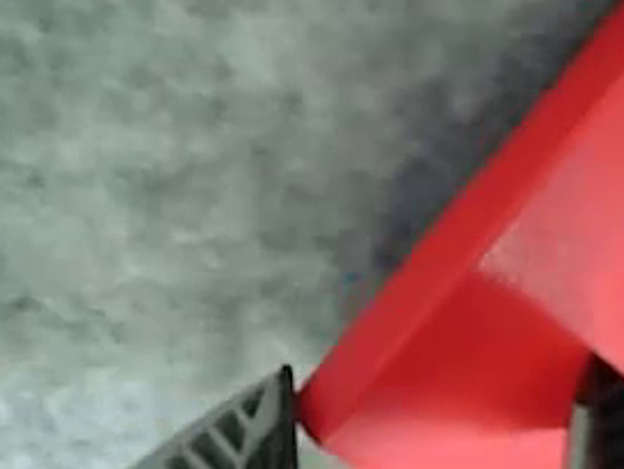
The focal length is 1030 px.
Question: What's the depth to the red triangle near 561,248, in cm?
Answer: About 11.3 centimetres from the camera.

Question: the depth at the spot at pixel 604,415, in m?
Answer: Approximately 0.113 metres.

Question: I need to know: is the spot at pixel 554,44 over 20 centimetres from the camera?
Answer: no

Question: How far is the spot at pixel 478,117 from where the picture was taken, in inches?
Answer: Approximately 4.6 inches.

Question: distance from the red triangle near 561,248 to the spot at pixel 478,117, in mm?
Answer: Estimated: 18 millimetres.

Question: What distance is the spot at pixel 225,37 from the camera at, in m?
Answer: Roughly 0.112 metres from the viewpoint.

